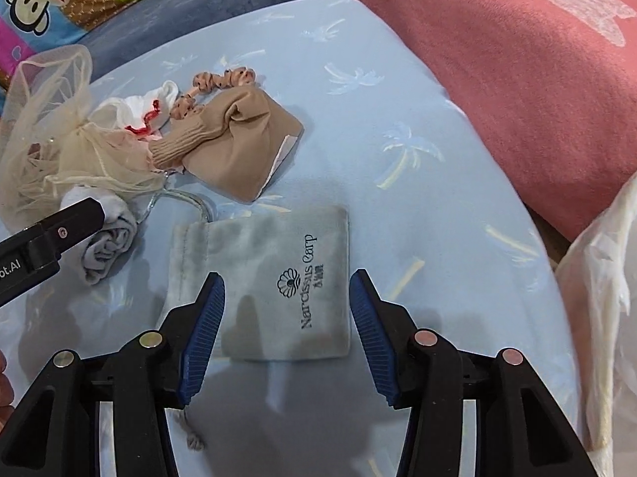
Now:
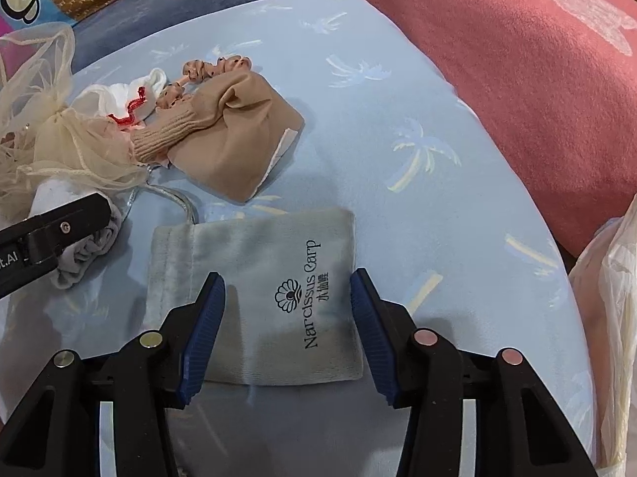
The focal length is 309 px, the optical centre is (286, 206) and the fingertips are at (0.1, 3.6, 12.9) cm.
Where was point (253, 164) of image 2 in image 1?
[257, 169]
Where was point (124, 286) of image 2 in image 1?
[147, 277]
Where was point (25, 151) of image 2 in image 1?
[50, 161]
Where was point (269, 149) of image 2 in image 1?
[270, 155]
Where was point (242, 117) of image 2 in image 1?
[245, 128]
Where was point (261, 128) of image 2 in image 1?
[262, 137]
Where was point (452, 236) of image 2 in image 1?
[435, 227]
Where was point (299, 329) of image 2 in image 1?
[297, 311]
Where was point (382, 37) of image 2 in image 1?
[376, 43]
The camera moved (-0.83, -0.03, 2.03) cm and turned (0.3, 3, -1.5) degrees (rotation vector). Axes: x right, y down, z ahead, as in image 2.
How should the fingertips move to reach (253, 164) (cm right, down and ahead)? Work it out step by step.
Match in image 1: (257, 169)
Lens distortion: small
With the camera's turn undone = (257, 169) rotated by (-0.3, -3, 1.5) degrees = (242, 169)
Parallax in x = 242 - 253 = -11 px
Pixels from centre = 242 - 286 = -44 px
Depth = (focal length * move right - pixels from centre * move ahead) / parallax = (309 * (-0.83) - (-44) * 2.03) / (-11) = (-256.47 - (-89.32)) / (-11) = -167.15 / (-11) = 15.2 cm
Right of the camera = (x - centre x) * depth / focal length = (253 - 286) * 15.2 / 309 = -1.6 cm
Down from the camera = (y - centre y) * depth / focal length = (164 - 206) * 15.2 / 309 = -2.1 cm
Offset = (right, down, depth) - fingertips = (-1.6, -2.1, 15.2) - (0.1, 3.6, 12.9) = (-1.7, -5.7, 2.3) cm
Between the fingers? no
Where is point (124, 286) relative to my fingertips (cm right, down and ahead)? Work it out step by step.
Match in image 1: (147, 277)
Lens distortion: too large to triangulate
Depth by eye ~ 14.2 cm
Right of the camera ~ -8.5 cm
Down from the camera ~ 4.2 cm
Offset = (right, down, depth) - fingertips = (-8.5, 4.2, 14.2) - (0.1, 3.6, 12.9) = (-8.6, 0.6, 1.3) cm
Between the fingers? no
